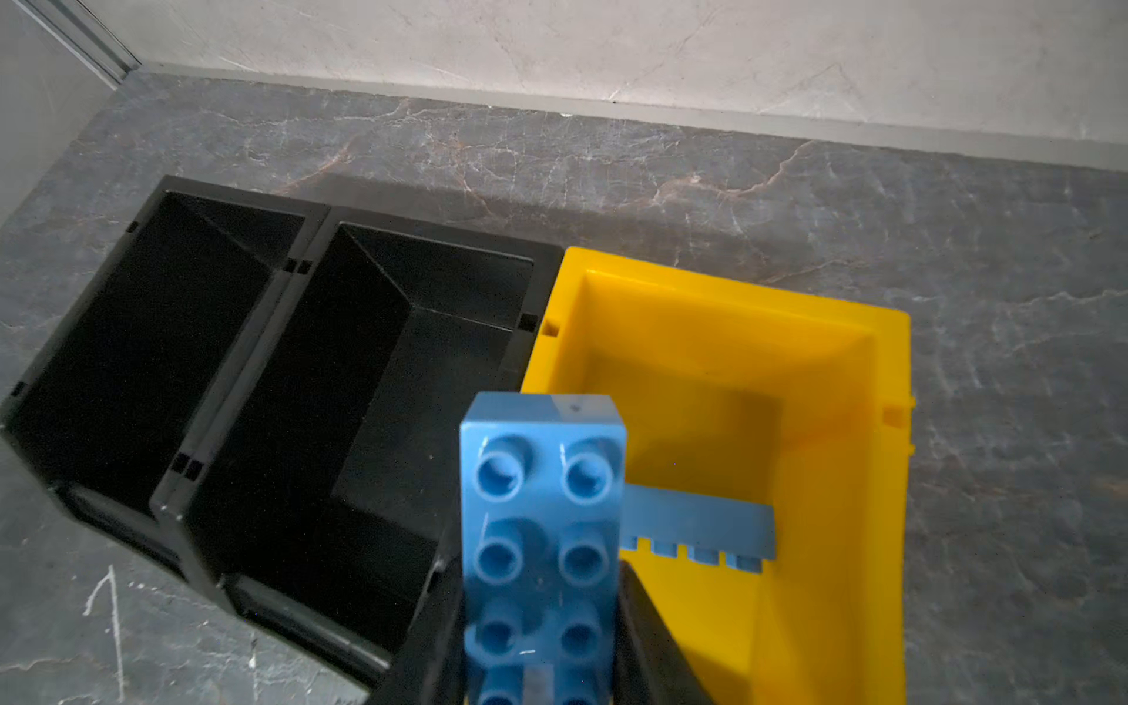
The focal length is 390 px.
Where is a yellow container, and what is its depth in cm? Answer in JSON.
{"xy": [754, 383], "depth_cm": 18.6}
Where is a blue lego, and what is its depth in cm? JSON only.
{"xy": [542, 444], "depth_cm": 7.5}
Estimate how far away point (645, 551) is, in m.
0.183
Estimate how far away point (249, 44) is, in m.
0.396
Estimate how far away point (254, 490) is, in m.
0.175
